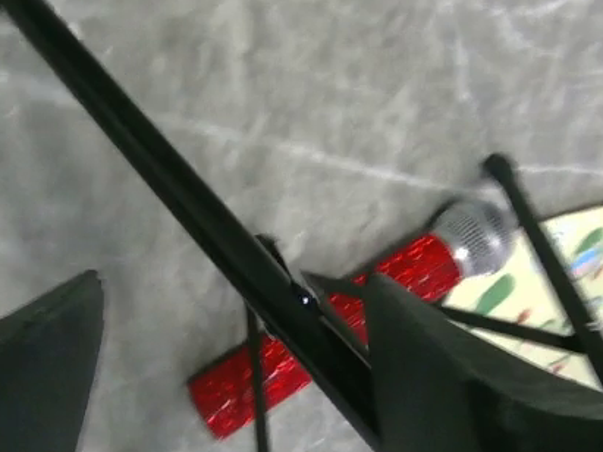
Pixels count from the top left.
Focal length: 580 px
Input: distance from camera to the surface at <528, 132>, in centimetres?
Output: 40.4cm
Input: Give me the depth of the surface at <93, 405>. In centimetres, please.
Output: 32.6cm
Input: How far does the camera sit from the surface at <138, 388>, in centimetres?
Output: 33.7cm
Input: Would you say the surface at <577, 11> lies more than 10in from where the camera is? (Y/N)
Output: Y
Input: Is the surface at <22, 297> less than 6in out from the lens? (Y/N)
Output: N
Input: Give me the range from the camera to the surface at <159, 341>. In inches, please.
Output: 12.8in
